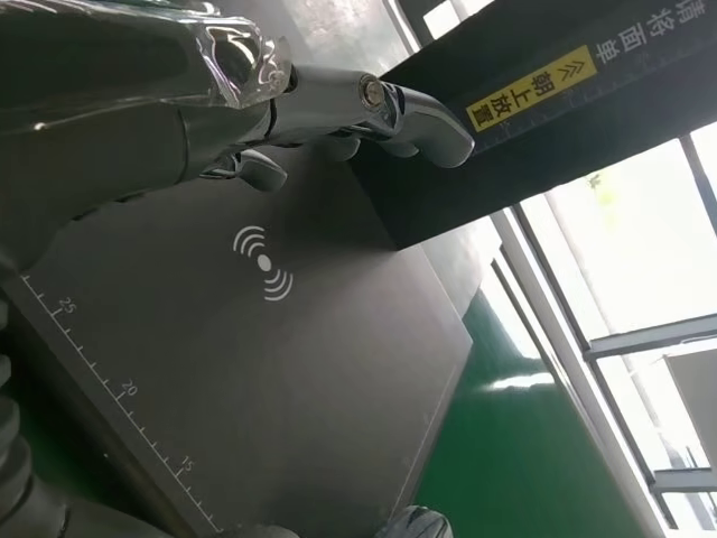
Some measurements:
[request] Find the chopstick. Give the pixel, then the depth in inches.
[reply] can't see any chopstick
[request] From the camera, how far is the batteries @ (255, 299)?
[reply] not in the image
